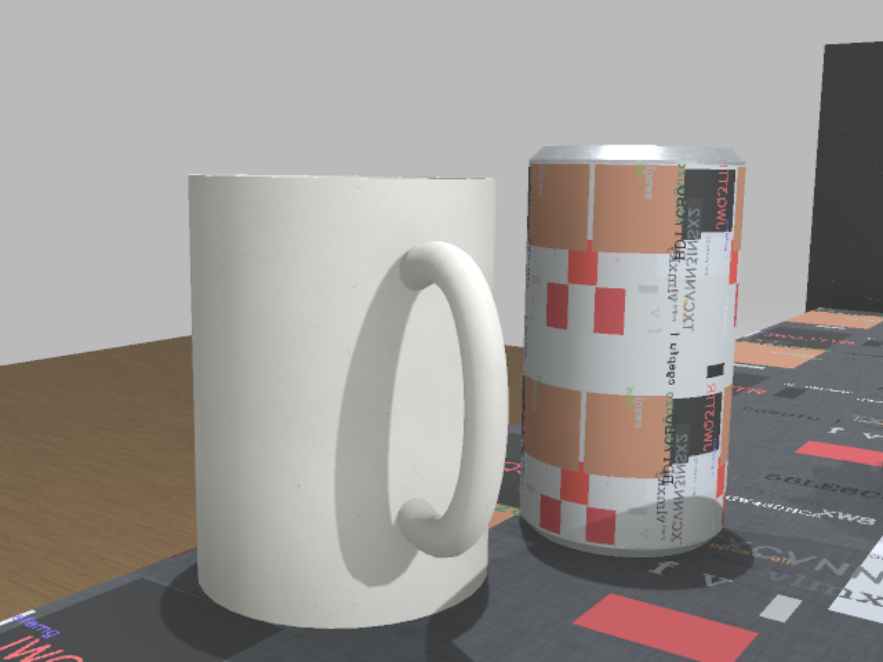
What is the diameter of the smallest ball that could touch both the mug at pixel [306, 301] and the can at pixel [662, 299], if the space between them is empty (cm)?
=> 2 cm
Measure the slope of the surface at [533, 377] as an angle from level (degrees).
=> 90 deg
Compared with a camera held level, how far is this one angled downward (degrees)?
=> 9 deg
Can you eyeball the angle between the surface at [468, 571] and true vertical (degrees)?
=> 0 deg
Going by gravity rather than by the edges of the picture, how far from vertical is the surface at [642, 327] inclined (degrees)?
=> 0 deg
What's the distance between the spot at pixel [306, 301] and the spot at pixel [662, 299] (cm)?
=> 11 cm
